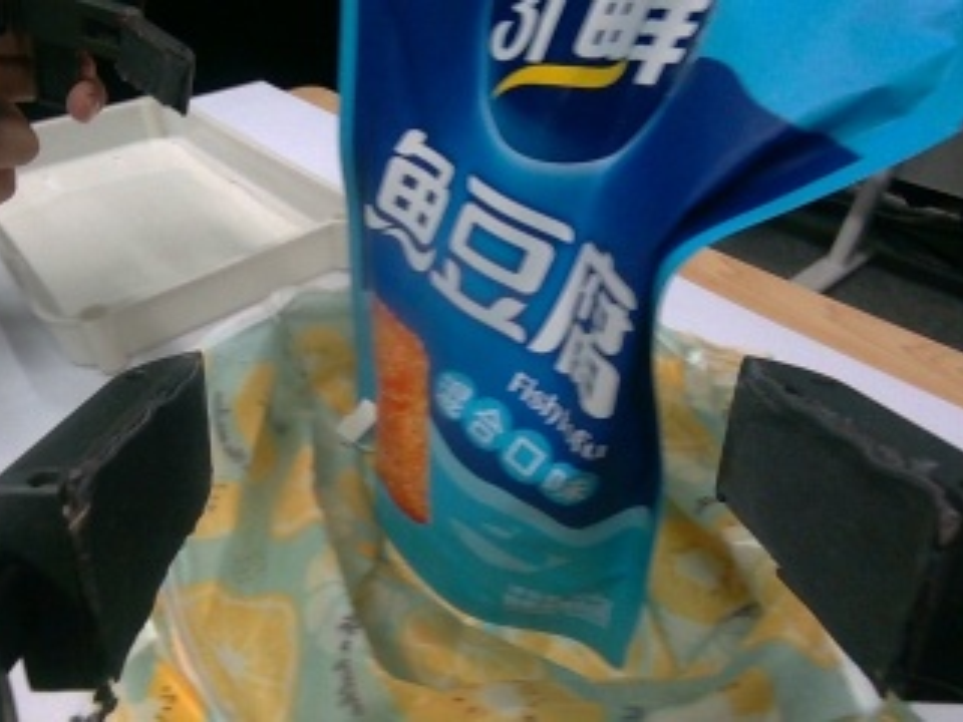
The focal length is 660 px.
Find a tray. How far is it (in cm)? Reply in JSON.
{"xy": [157, 224], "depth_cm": 49.6}
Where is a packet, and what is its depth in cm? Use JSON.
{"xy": [579, 136], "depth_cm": 16.4}
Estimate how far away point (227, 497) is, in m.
0.22
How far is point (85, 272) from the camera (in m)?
0.45
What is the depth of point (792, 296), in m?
0.45
